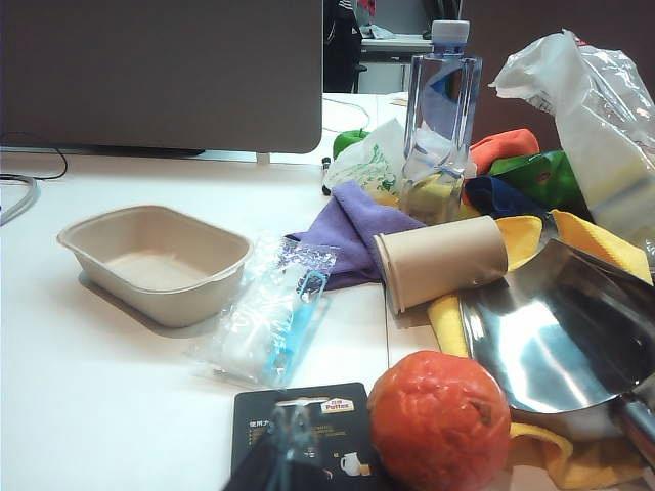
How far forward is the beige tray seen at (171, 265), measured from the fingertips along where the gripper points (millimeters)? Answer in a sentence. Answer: In the pointing direction, the distance still to close between the jaws and the beige tray seen at (171, 265) is 322 millimeters.
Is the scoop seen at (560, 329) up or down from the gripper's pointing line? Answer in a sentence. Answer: In the tool frame, the vertical direction toward the scoop seen at (560, 329) is down.
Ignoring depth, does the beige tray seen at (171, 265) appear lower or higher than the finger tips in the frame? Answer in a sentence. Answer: In the frame, the beige tray seen at (171, 265) appears higher than the finger tips.
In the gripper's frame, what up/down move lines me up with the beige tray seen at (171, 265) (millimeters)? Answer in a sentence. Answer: For the arm to point straight at the beige tray seen at (171, 265), its up/down shift in the gripper's own frame is 138 millimeters down.
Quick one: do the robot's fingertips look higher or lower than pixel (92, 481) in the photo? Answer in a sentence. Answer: In the photo, the robot's fingertips appear higher than pixel (92, 481).
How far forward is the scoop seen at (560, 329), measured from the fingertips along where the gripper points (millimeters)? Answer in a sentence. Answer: In the pointing direction, the distance still to close between the jaws and the scoop seen at (560, 329) is 186 millimeters.
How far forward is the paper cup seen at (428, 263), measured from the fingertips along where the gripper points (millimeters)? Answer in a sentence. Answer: In the pointing direction, the distance still to close between the jaws and the paper cup seen at (428, 263) is 244 millimeters.
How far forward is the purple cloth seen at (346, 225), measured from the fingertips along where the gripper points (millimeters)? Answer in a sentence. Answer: In the pointing direction, the distance still to close between the jaws and the purple cloth seen at (346, 225) is 350 millimeters.
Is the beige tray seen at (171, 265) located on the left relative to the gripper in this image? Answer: yes
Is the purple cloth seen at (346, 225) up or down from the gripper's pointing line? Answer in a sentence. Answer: For pointing at the purple cloth seen at (346, 225), the required vertical shift in the gripper's frame is down.
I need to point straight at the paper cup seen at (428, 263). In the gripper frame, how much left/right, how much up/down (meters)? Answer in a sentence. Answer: The in-plane displacement from the gripper axis to the paper cup seen at (428, 263) amounts to 0.074 meters to the right and 0.087 meters down.
